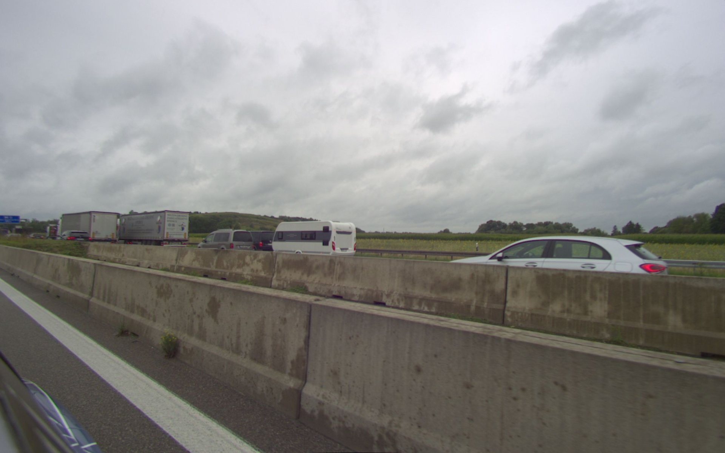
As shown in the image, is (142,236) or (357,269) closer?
(357,269)

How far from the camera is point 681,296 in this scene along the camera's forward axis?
14.8 feet

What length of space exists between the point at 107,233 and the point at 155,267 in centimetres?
3176

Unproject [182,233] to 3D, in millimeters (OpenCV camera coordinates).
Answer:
(-18028, 864, 38941)

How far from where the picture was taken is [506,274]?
5885 mm

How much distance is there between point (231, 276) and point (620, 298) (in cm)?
943

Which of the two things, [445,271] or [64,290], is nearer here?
[445,271]

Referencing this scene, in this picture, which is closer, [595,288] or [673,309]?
[673,309]

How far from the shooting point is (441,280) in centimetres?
664

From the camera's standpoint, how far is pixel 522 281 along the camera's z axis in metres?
5.70

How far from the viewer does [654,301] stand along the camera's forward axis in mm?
4642

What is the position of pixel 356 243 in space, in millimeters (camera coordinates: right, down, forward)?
(-13, 1147, 23884)

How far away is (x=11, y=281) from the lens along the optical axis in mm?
11852

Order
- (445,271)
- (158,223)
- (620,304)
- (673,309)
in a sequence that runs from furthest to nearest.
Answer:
(158,223), (445,271), (620,304), (673,309)

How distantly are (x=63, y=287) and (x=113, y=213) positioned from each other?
1517 inches

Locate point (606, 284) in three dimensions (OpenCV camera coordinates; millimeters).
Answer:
(3334, 765, 5027)

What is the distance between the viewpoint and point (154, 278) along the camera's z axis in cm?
1246

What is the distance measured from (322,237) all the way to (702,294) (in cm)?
2259

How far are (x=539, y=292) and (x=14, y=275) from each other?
16.2 m

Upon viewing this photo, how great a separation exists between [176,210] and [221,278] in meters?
30.8

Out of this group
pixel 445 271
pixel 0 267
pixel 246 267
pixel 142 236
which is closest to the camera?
pixel 445 271

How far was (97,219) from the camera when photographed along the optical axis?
39963 mm

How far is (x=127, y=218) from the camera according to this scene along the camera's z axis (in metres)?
45.5
